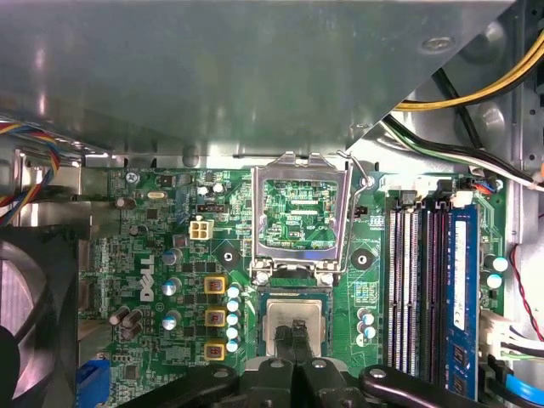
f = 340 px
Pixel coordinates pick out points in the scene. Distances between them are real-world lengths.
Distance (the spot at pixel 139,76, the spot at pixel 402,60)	61 mm.
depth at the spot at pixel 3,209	141 mm.
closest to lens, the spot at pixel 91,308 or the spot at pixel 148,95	The spot at pixel 148,95.
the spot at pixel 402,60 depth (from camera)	69 mm.
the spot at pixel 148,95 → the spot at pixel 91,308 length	147 mm.
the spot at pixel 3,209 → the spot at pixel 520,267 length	266 mm.
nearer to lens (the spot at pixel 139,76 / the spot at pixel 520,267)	The spot at pixel 139,76.
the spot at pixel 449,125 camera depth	198 mm.
